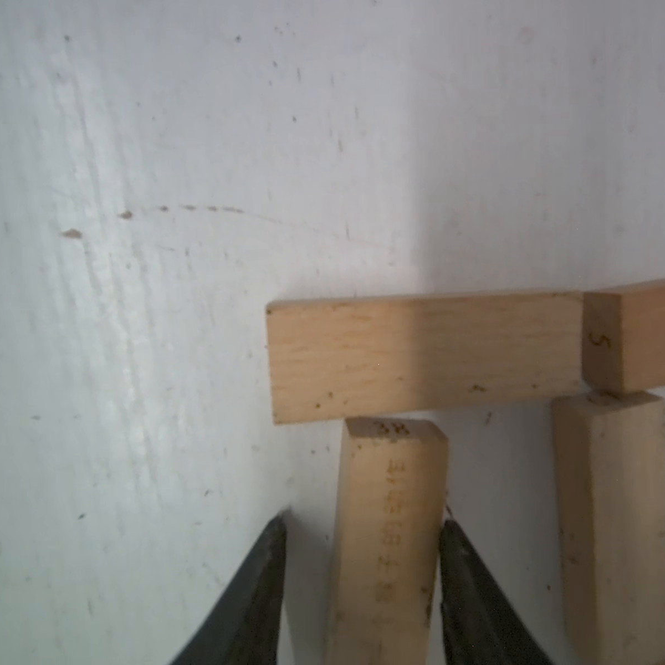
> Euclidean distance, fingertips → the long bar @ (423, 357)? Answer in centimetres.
The straight-line distance between the gripper tips and the long bar @ (423, 357) is 4.9 centimetres.
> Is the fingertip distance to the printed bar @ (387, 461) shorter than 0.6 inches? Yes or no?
no
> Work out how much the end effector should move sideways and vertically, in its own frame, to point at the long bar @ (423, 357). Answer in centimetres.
The in-plane displacement from the gripper axis to the long bar @ (423, 357) amounts to 1.5 centimetres to the right and 4.5 centimetres up.
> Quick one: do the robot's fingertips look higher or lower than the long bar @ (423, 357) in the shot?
In the shot, the robot's fingertips appear lower than the long bar @ (423, 357).
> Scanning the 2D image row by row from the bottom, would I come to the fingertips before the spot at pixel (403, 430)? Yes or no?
Yes.
